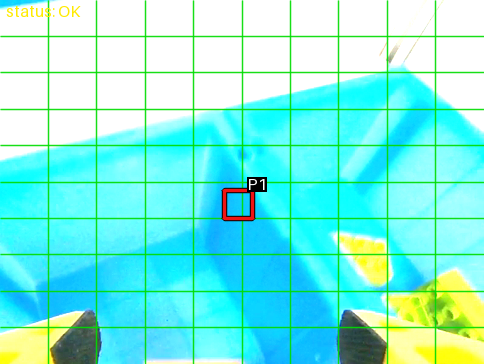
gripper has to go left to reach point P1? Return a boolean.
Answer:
False
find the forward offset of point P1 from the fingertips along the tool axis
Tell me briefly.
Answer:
3.9 in ahead.
